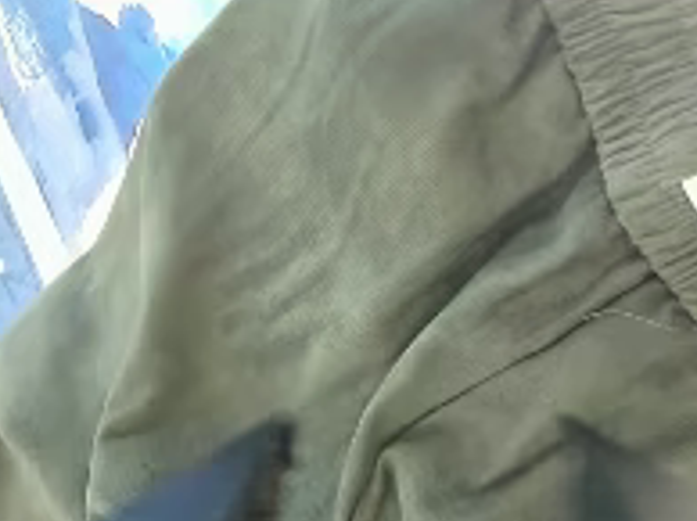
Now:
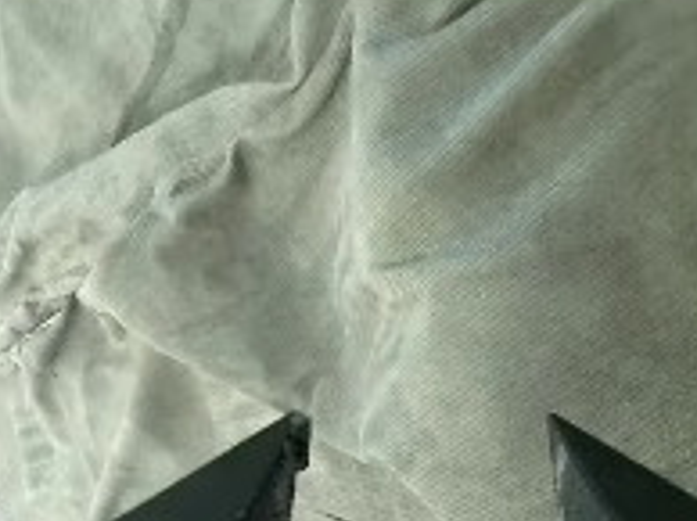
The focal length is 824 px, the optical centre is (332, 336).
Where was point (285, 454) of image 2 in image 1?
on the gripper
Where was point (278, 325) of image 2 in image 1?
out of view
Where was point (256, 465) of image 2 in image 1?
on the gripper
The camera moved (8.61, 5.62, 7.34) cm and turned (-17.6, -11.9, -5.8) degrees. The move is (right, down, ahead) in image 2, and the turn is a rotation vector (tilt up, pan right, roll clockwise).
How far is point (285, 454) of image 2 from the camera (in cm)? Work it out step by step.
Same point in image 1: it moves with the camera, so can't triangulate
Depth by eye ~ 14.7 cm
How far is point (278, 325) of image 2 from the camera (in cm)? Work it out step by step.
Same point in image 1: out of view, so can't triangulate
Depth by eye ~ 33.1 cm
